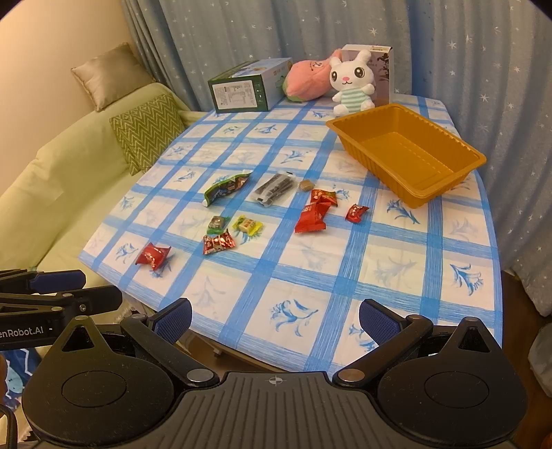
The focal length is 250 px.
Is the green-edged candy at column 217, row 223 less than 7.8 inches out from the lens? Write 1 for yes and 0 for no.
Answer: 0
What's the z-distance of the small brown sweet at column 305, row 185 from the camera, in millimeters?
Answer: It's about 464 millimeters away.
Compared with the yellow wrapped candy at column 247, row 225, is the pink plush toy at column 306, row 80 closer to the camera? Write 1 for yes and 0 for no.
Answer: 0
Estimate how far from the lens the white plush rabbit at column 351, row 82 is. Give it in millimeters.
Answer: Looks like 554 millimeters.
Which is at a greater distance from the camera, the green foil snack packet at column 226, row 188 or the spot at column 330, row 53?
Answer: I think the spot at column 330, row 53.
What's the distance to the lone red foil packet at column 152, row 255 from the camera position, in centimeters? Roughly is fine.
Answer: The lone red foil packet at column 152, row 255 sits about 40 centimeters away.
